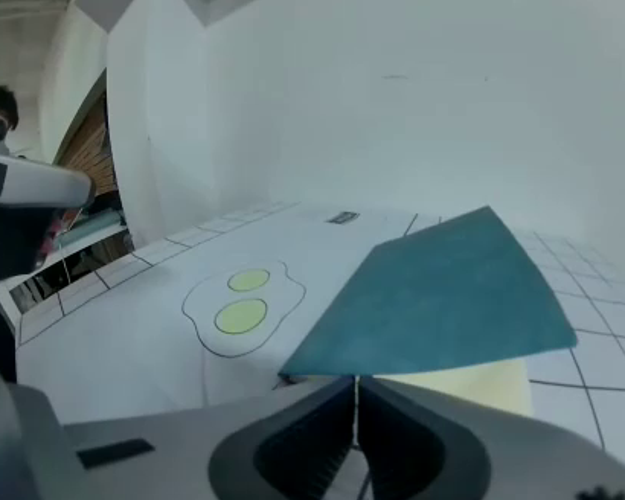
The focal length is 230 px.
Given pixel (x=205, y=310) and pixel (x=206, y=102), the farther one from the lens is pixel (x=206, y=102).
Pixel (x=285, y=127) and pixel (x=205, y=310) sit about 491 mm from each other.
Relative to the camera, pixel (x=285, y=127) sits at a depth of 549 mm.
Of the pair pixel (x=358, y=256) and pixel (x=473, y=191), the one farther out is pixel (x=473, y=191).
The estimated depth of pixel (x=357, y=177) from the camera is 507 mm.
Pixel (x=212, y=343) has a depth from the camera of 177 mm.
As the crow flies, pixel (x=206, y=102) to pixel (x=212, y=343) is 740 mm.
